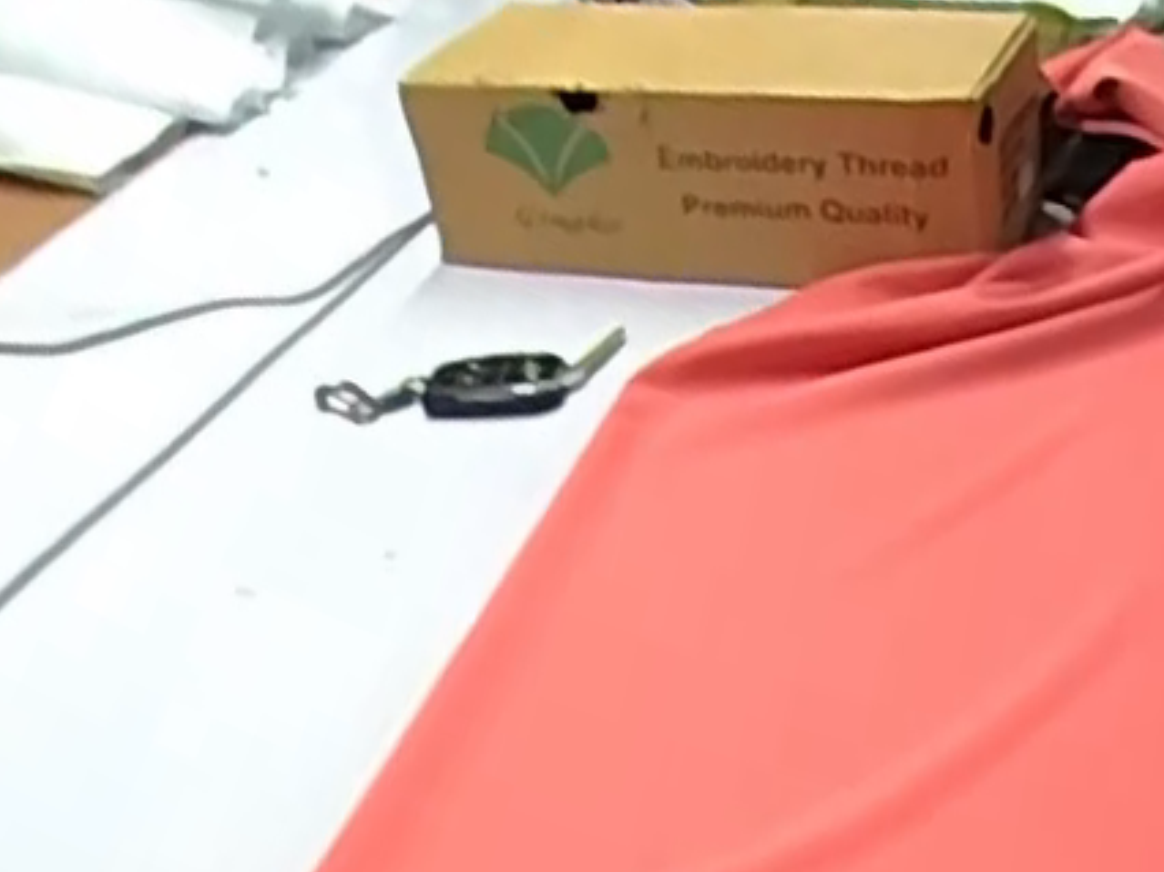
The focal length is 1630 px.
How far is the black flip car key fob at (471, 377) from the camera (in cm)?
83.9
